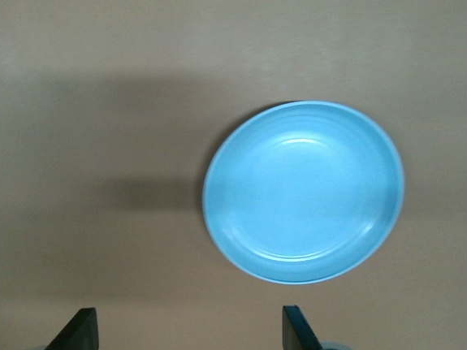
- Give your best guess for how wide the blue plate is. (Unit: centimeters) Format: JSON
- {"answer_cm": 19.7}
- From the camera, how far is the blue plate (centimeters)? Format: JSON
- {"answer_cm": 33.2}
